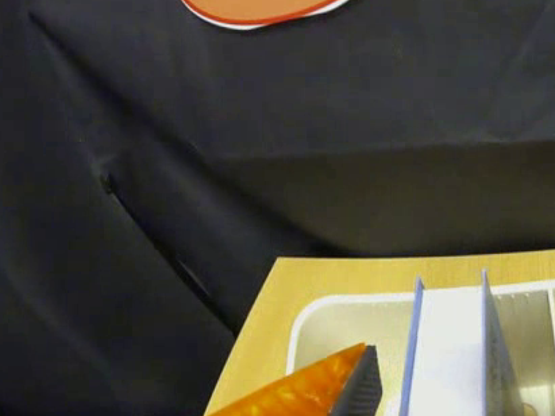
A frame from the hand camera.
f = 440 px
<question>Which is further off, the spot at <203, 88> or the spot at <377, 42>?
1. the spot at <377, 42>
2. the spot at <203, 88></question>
<answer>2. the spot at <203, 88></answer>
<question>Which is further off, the spot at <463, 104> or the spot at <428, 335>?
1. the spot at <463, 104>
2. the spot at <428, 335></question>
<answer>1. the spot at <463, 104></answer>
<question>Which is further off, the spot at <114, 111> or the spot at <404, 114>?
1. the spot at <114, 111>
2. the spot at <404, 114></question>
<answer>1. the spot at <114, 111></answer>
